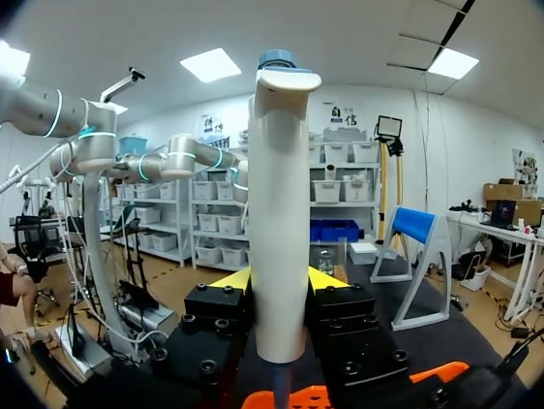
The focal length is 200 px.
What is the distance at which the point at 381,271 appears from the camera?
69.4 cm

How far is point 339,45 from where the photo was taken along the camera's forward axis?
1601mm

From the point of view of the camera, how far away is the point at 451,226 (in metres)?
2.050

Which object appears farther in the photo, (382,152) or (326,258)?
(382,152)

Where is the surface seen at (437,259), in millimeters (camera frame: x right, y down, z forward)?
(2402, 847, 2195)

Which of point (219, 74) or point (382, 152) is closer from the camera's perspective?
point (382, 152)

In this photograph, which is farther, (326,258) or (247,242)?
(247,242)

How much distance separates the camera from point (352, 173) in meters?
2.344

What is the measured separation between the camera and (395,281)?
1.941 feet

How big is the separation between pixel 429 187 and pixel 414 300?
2.597 meters

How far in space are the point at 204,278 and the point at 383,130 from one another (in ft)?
8.655

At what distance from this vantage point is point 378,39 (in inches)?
53.17

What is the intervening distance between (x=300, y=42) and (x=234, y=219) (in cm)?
216.1

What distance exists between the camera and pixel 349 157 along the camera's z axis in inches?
85.83

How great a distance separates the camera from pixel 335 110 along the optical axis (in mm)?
2529

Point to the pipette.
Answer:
[279, 210]

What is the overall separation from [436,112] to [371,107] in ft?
3.697

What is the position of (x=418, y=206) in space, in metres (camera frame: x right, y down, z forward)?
(2.009, 0.058, 2.287)
